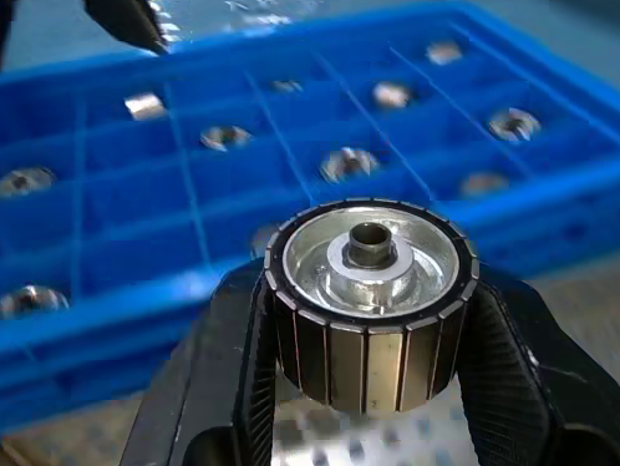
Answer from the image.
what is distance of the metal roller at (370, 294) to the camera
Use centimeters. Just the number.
7.7
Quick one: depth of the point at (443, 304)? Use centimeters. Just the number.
7.5
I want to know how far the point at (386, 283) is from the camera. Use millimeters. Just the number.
77
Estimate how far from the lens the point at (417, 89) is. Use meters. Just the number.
0.316
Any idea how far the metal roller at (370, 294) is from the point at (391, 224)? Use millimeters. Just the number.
22
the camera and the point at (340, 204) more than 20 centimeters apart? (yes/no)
no
